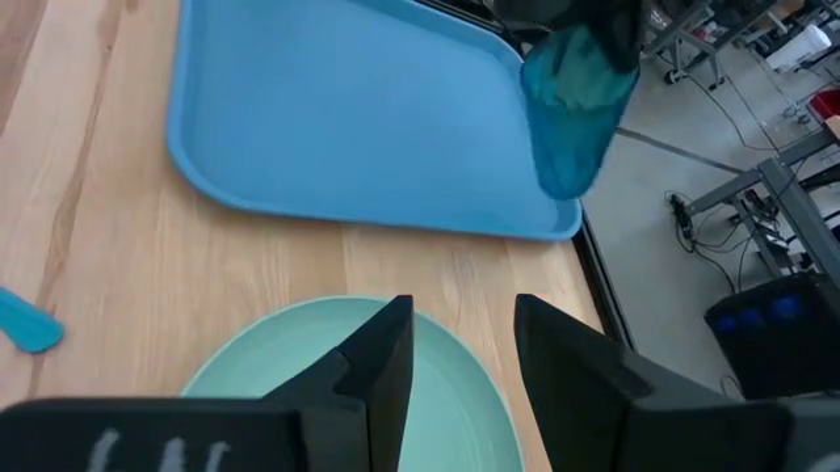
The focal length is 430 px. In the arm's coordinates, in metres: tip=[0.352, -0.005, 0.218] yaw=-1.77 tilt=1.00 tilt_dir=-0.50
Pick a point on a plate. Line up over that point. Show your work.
Plate: at (460, 438)
Where the gripper would land: (294, 430)
Gap right in the image ~ 0.121 m
Gap up in the image ~ 0.002 m
Image right, in the arm's axes = (cos(yaw), sin(yaw)) = (cos(-1.77), sin(-1.77)) = (-0.198, -0.980)
Image up, in the arm's axes = (-sin(yaw), cos(yaw)) = (0.980, -0.198)
Move = gap right * image right + gap up * image up = 0.121 * (-0.198, -0.980) + 0.002 * (0.980, -0.198) = (-0.022, -0.119) m
New position = tip + move = (0.352, -0.005) + (-0.022, -0.119) = (0.330, -0.124) m
Distance to move = sqrt((-0.022)**2 + (-0.119)**2) = 0.121 m
Already lined up (within 0.02 m)? 0.121 >= 0.02, so no
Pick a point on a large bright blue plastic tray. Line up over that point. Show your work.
Large bright blue plastic tray: at (348, 119)
Where the gripper would land: (294, 430)
Gap right in the image ~ 0.004 m
Gap up in the image ~ 0.287 m
Image right, in the arm's axes = (cos(yaw), sin(yaw)) = (cos(-1.77), sin(-1.77)) = (-0.198, -0.980)
Image up, in the arm's axes = (-sin(yaw), cos(yaw)) = (0.980, -0.198)
Move = gap right * image right + gap up * image up = 0.004 * (-0.198, -0.980) + 0.287 * (0.980, -0.198) = (0.280, -0.061) m
New position = tip + move = (0.352, -0.005) + (0.280, -0.061) = (0.632, -0.066) m
Distance to move = sqrt(0.280**2 + (-0.061)**2) = 0.287 m
Already lined up (within 0.02 m)? 0.287 >= 0.02, so no
